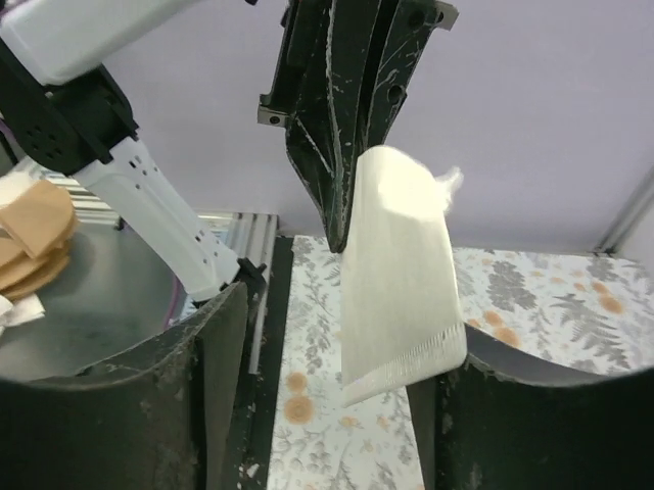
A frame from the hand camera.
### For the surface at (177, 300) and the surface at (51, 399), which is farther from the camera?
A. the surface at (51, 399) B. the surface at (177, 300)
B

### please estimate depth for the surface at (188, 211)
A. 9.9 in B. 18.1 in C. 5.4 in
B

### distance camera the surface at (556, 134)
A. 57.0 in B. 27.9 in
B

